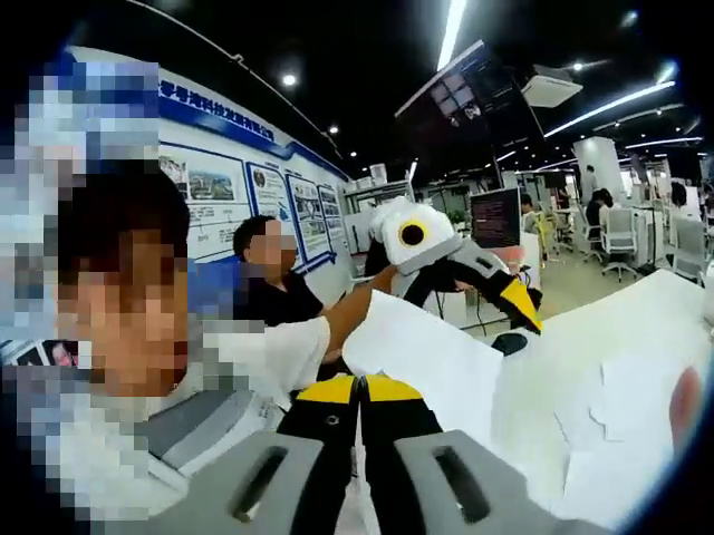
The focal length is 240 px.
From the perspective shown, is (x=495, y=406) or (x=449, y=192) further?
(x=449, y=192)

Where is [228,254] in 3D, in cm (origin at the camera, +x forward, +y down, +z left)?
(136.1, -10.1, 84.8)

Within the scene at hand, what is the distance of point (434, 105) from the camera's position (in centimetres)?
68.2

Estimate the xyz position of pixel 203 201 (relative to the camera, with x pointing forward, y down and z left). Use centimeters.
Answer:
(117.3, -42.6, 95.3)

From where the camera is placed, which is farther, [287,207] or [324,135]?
[324,135]

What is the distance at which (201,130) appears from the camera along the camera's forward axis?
3.707 ft

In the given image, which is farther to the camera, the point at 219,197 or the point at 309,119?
the point at 309,119

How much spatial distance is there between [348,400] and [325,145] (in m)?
4.369

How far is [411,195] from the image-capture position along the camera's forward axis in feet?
15.423

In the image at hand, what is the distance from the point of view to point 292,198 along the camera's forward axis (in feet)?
8.252

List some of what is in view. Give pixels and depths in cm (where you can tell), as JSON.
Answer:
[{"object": "table", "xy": [658, 323]}, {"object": "poster wall", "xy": [234, 184], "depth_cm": 150.7}]

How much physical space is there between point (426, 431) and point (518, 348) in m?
0.542

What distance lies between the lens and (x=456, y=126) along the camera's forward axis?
66.6cm

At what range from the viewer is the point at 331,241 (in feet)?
11.973

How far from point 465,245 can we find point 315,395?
203 millimetres

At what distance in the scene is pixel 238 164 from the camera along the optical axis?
156.0cm

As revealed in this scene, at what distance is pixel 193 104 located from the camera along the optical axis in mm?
1004

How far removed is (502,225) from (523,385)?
1.788 ft
